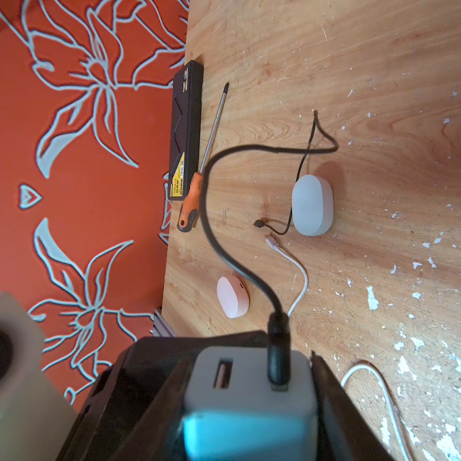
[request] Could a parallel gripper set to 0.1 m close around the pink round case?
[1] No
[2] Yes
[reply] 2
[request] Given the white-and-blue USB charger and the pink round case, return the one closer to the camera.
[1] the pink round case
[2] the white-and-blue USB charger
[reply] 2
